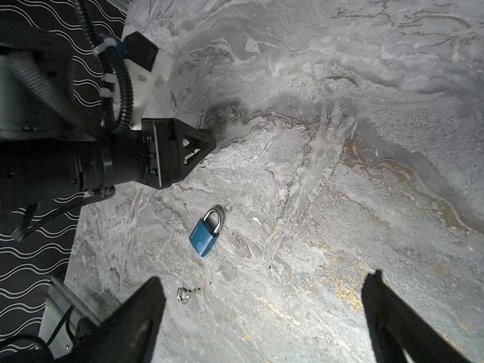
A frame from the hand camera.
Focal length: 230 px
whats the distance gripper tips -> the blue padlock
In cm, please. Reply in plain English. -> Measured at the fingertips, my distance to the blue padlock is 24.3 cm.
